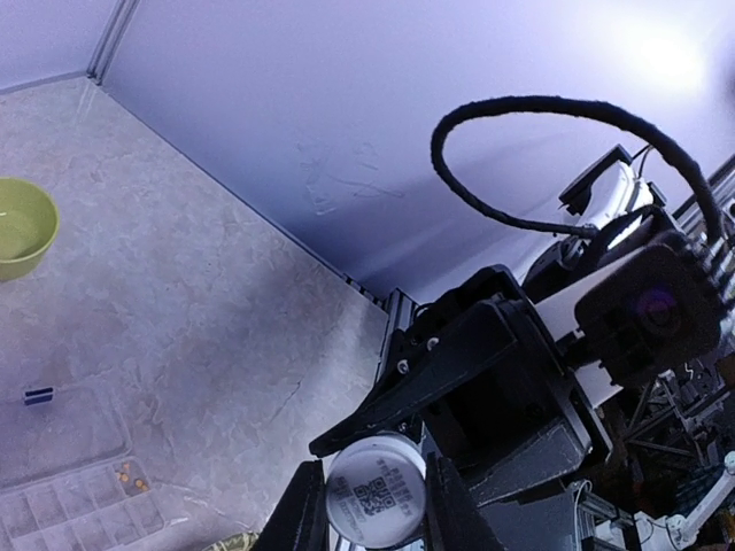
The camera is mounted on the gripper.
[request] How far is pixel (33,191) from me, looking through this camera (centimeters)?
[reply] About 30.4 cm
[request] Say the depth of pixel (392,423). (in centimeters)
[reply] About 11.9 cm
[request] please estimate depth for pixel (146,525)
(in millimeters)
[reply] About 242 mm
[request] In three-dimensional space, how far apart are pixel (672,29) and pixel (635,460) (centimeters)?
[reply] About 344.1 cm
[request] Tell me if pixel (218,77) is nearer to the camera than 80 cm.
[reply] Yes
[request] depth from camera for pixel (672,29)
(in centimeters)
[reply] About 44.0 cm
